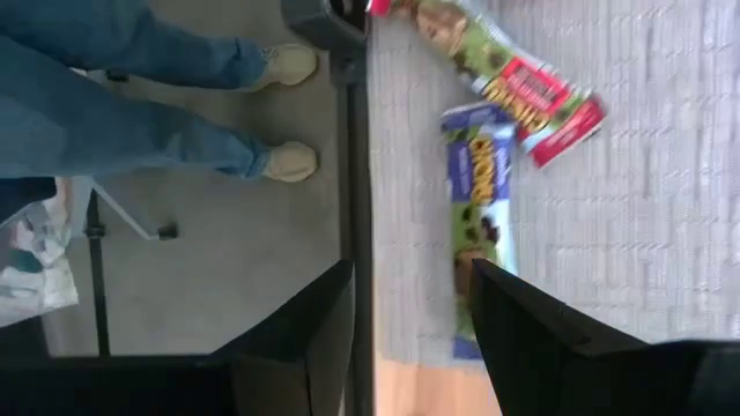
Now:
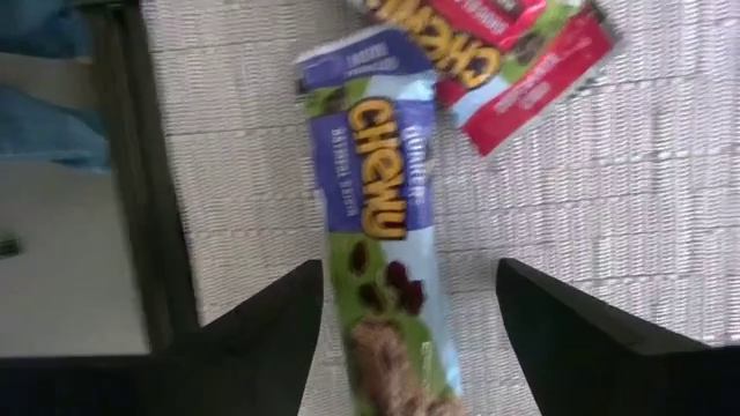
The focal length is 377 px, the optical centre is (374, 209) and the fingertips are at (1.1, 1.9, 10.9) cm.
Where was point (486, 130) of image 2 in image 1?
[542, 154]
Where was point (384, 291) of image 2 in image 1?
[479, 231]
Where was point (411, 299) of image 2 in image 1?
[493, 236]
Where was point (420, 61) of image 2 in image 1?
[507, 118]
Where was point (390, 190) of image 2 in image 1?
[486, 180]
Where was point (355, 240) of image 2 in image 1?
[465, 206]
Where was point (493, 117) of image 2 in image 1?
[545, 148]
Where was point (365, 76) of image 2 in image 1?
[478, 124]
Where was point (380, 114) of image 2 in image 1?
[485, 143]
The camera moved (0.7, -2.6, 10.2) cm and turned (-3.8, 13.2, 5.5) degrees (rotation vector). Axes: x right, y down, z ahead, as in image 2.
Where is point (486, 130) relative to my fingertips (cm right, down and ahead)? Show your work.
Match in image 1: (542, 154)
Lens distortion: too large to triangulate
Estimated depth ≈ 9.4 cm
Right of the camera = (x − centre x) × depth ÷ focal length = (486 − 374) × 9.4 ÷ 377 = 2.8 cm
Down from the camera = (y − centre y) × depth ÷ focal length = (130 − 209) × 9.4 ÷ 377 = -2.0 cm
Offset = (right, down, depth) − fingertips = (2.8, -2.0, 9.4) − (1.1, 1.9, 10.9) = (1.7, -3.9, -1.5) cm
Between the fingers? no
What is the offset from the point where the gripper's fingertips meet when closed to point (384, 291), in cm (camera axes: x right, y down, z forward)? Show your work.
Match in image 1: (479, 231)
Lens distortion: small
With the camera's turn undone = (479, 231) rotated by (3.8, -13.2, -5.5) degrees = (390, 200)
Parallax in y = 200 − 291 = -91 px
Pixels from centre = 200 − 209 = -9 px
Depth = (focal length × move down − pixels from centre × move ahead) ÷ parallax = (377 × (-2.6) − (-9) × 10.2) ÷ (-91) = (-980.2 − (-91.8)) ÷ (-91) = -888.4 ÷ (-91) = 9.8 cm
Right of the camera = (x − centre x) × depth ÷ focal length = (384 − 374) × 9.8 ÷ 377 = 0.3 cm
Down from the camera = (y − centre y) × depth ÷ focal length = (291 − 209) × 9.8 ÷ 377 = 2.1 cm
Offset = (right, down, depth) − fingertips = (0.3, 2.1, 9.8) − (1.1, 1.9, 10.9) = (-0.8, 0.2, -1.1) cm
Between the fingers? yes
